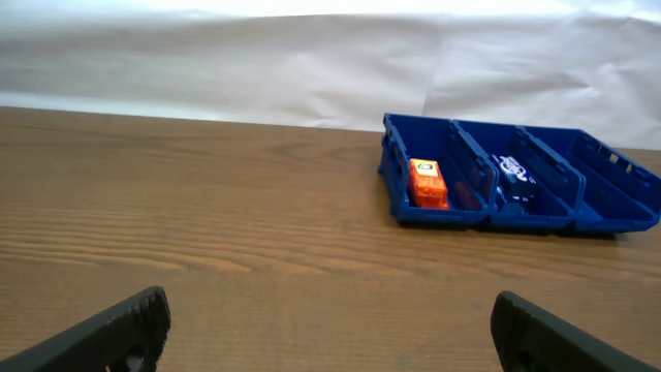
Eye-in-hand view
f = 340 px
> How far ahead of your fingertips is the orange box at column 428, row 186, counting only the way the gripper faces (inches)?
11.3 in
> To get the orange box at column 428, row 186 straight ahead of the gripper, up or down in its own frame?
Down
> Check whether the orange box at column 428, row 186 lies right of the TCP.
Yes
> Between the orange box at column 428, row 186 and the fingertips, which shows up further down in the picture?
The fingertips
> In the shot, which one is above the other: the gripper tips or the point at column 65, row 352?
The gripper tips
